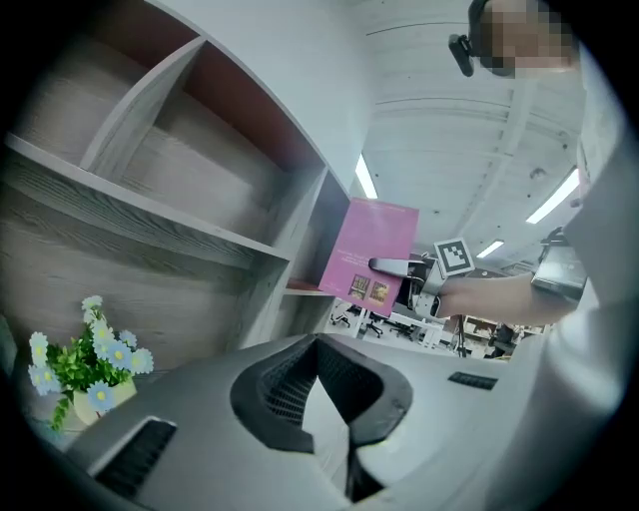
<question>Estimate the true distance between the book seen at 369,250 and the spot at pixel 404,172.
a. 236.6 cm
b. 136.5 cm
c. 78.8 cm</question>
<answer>a. 236.6 cm</answer>
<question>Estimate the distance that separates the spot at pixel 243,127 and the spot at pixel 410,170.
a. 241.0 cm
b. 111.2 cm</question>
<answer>a. 241.0 cm</answer>
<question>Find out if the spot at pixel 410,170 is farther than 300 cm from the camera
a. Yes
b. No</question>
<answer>b. No</answer>
